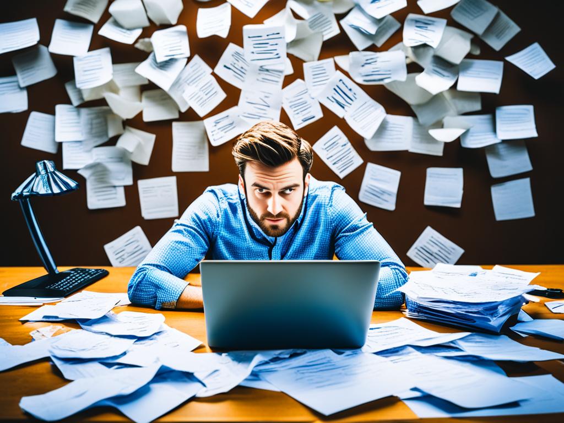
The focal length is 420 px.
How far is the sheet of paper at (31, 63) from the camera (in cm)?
184.0
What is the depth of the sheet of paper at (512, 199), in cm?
190.3
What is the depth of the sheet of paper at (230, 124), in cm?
185.7
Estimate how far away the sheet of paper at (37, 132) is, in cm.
187.7
